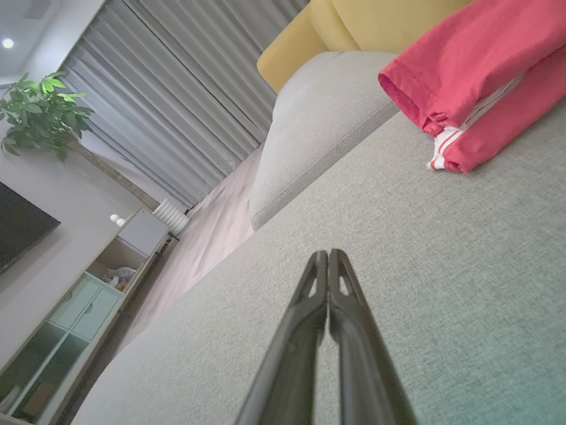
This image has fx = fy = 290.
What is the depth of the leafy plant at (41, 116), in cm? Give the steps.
Real size ≈ 66.5 cm
Edges: (38, 148), (47, 75)
Apparent size = √((47 − 38)² + (148 − 75)²) = 74 px
Depth = focal length × real size / apparent size = 290 × 66.5 / 74 = 260.6 cm
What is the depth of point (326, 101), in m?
0.76
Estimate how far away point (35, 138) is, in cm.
252.5
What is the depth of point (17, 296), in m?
1.88
